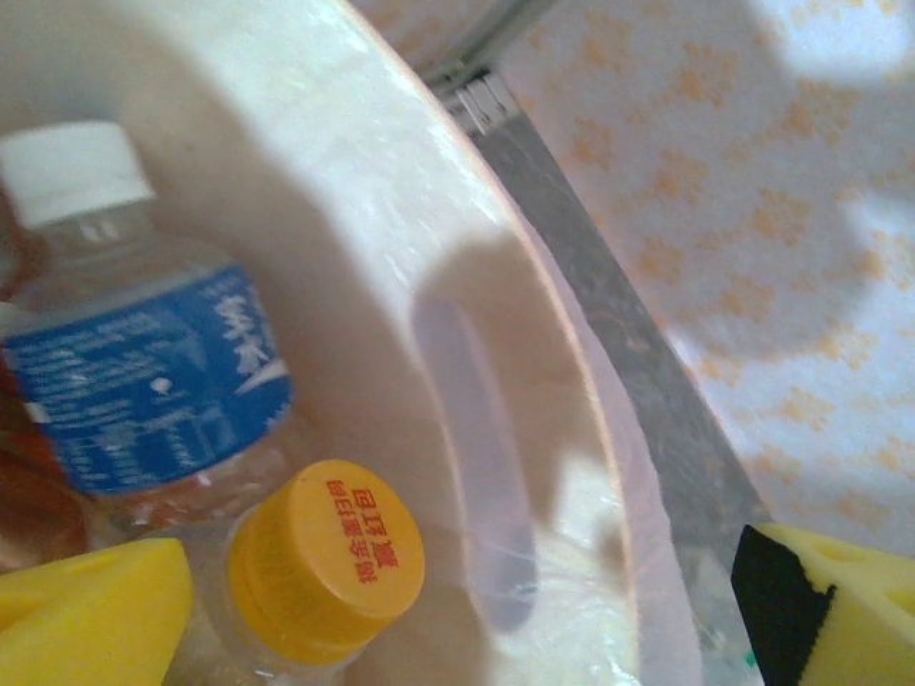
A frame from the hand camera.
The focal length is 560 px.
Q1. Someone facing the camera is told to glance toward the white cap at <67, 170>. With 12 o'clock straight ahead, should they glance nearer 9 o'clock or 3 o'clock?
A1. 3 o'clock.

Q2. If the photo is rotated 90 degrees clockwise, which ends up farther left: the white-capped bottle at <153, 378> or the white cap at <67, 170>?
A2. The white-capped bottle.

